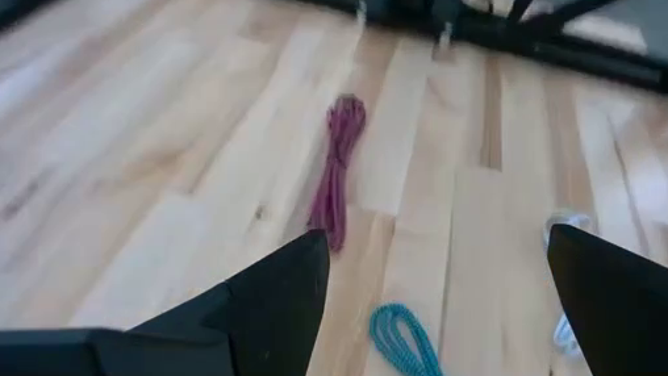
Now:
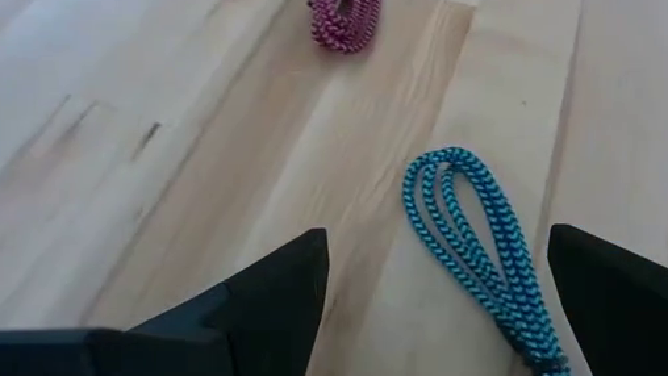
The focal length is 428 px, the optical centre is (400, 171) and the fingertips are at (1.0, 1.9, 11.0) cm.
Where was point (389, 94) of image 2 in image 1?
[356, 273]
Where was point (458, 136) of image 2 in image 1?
[395, 295]
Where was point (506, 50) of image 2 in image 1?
[415, 241]
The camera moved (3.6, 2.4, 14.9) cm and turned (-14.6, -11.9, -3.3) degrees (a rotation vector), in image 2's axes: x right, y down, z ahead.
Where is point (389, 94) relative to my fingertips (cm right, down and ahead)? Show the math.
Match in image 1: (356, 273)
Lens distortion: small
Without the rotation = (356, 273) rotated by (14.6, 11.9, 3.3) degrees = (443, 162)
Shift in y = 162 − 94 = 68 px
Pixels from centre = 162 − 171 = -9 px
Depth = (focal length × move down − pixels from centre × move ahead) / shift = (428 × 2.4 − (-9) × 14.9) / 68 = (1027.2 − (-134.1)) / 68 = 1161.3 / 68 = 17.1 cm
Right of the camera = (x − centre x) × depth / focal length = (389 − 400) × 17.1 / 428 = -0.4 cm
Down from the camera = (y − centre y) × depth / focal length = (94 − 171) × 17.1 / 428 = -3.1 cm
From the fingertips = (right, down, depth) − fingertips = (-0.4, -3.1, 17.1) − (1.0, 1.9, 11.0) = (-1.4, -5.0, 6.1) cm
Between the fingers? no
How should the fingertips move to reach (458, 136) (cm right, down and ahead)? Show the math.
Match in image 1: (395, 295)
Lens distortion: too large to triangulate
Estimated depth ≈ 15.5 cm
Right of the camera = (x − centre x) × depth / focal length = (458 − 400) × 15.5 / 428 = 2.1 cm
Down from the camera = (y − centre y) × depth / focal length = (136 − 171) × 15.5 / 428 = -1.3 cm
From the fingertips = (right, down, depth) − fingertips = (2.1, -1.3, 15.5) − (1.0, 1.9, 11.0) = (1.1, -3.2, 4.5) cm
Between the fingers? no
